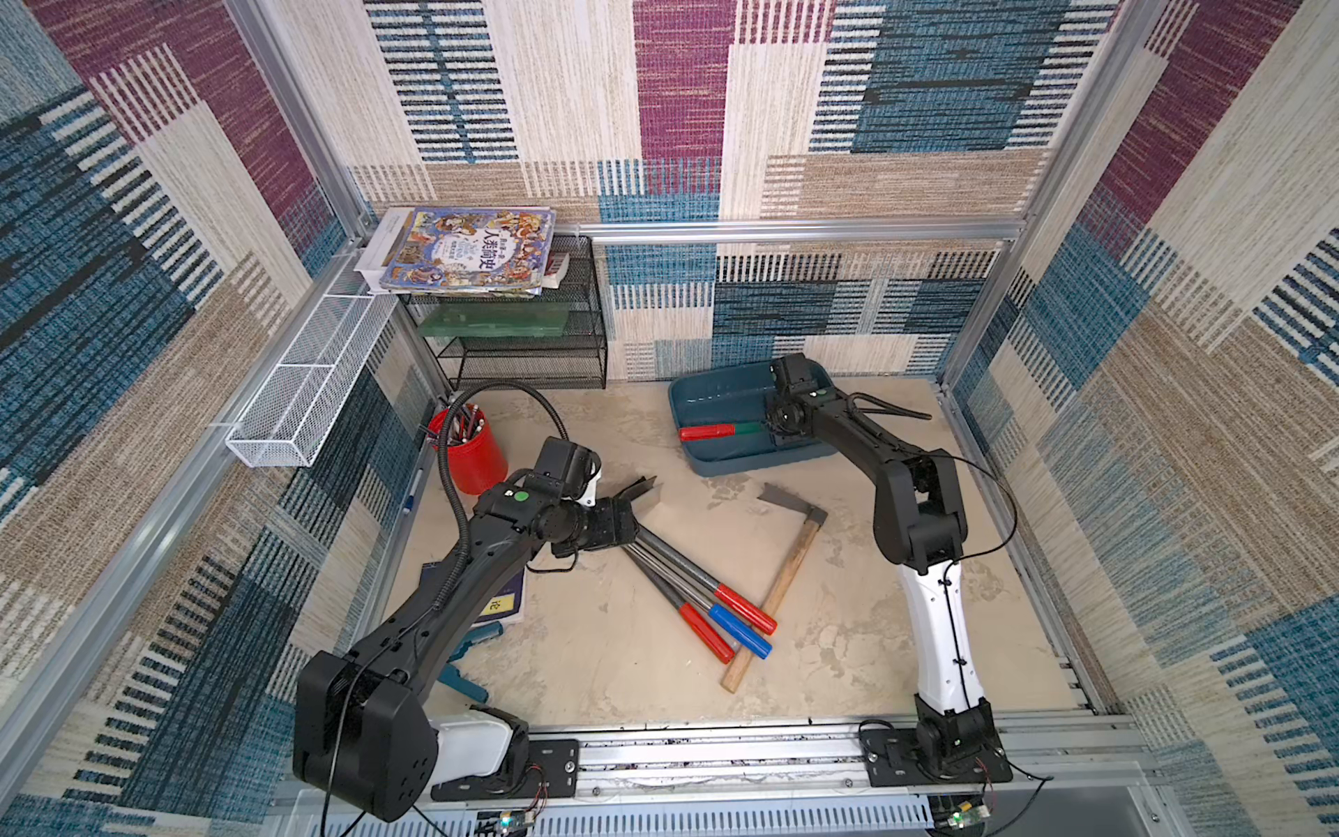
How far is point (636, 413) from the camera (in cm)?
117.5
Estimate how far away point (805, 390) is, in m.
0.870
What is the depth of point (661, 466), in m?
1.087
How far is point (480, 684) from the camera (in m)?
0.826
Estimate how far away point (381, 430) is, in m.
1.029
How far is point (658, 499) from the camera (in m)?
1.033
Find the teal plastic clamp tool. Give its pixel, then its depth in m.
(450, 674), 0.820 m
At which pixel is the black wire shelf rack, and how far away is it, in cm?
(474, 363), 121.1 cm
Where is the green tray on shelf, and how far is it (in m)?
(445, 319), 1.010 m
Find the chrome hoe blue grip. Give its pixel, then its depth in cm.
(740, 630), 82.4 cm
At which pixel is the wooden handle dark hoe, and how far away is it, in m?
(816, 517), 0.985 m
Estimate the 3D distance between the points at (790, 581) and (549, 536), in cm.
49.0
